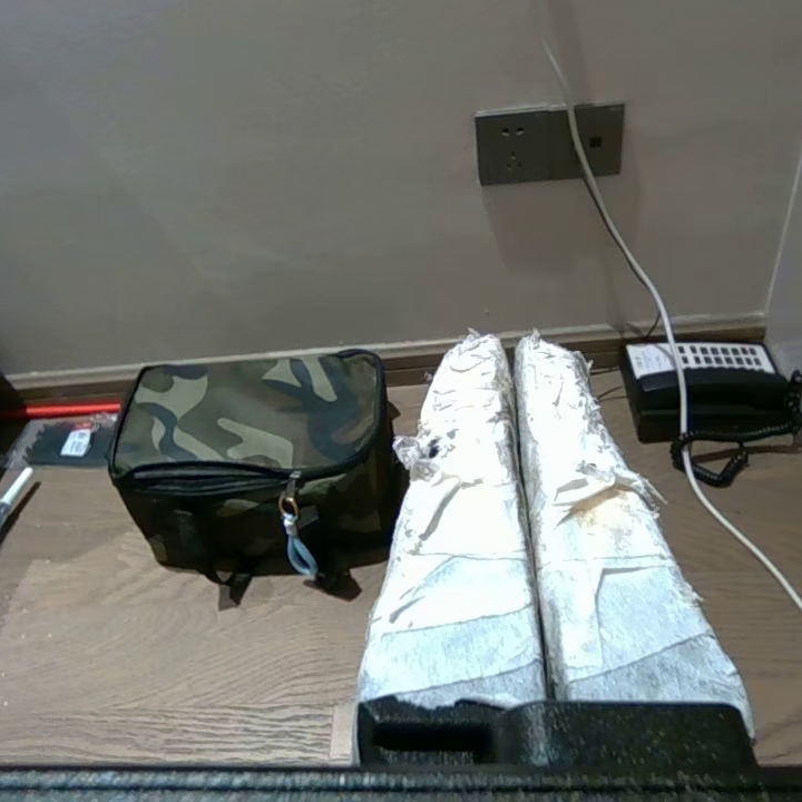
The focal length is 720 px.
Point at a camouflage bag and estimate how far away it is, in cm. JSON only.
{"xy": [253, 469], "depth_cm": 79.7}
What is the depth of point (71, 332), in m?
1.062
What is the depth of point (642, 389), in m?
0.957
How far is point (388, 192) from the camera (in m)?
0.909
